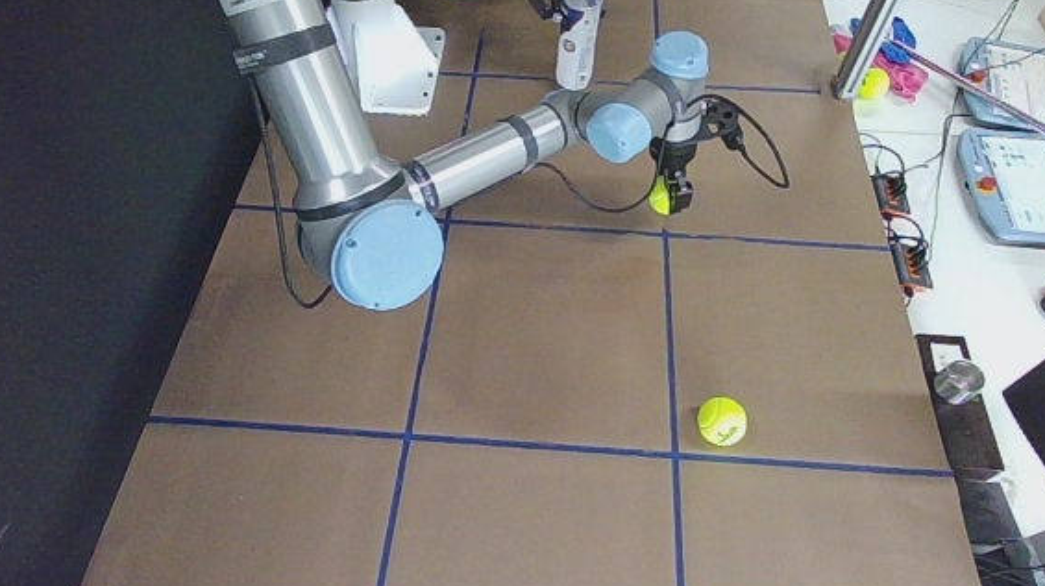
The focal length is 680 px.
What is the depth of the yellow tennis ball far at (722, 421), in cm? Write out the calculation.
Opposite edges: (698, 421), (746, 421)
True size ≈ 6.7 cm
Size in the image = 746 - 698 = 48 px
Distance = focal length · true size / size in the image = 680 · 6.7 / 48 = 94.9 cm
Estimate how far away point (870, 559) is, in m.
0.930
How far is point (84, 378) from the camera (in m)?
1.021
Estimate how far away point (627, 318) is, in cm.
114.4
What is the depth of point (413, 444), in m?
1.018
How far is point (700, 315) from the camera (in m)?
1.145
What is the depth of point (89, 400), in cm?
104.3
